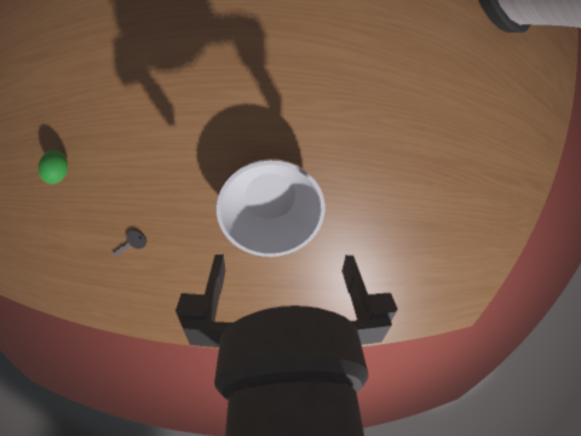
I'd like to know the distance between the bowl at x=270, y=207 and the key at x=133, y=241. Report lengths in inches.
The distance is about 5.9 in.
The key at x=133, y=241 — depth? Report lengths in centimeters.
About 23.1 cm.
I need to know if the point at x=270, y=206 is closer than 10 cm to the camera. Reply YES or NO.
NO
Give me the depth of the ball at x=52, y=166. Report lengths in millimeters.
I'd say 155 mm.
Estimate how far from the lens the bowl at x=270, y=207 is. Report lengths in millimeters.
That's 227 mm.
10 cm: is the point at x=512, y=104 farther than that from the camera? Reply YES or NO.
YES
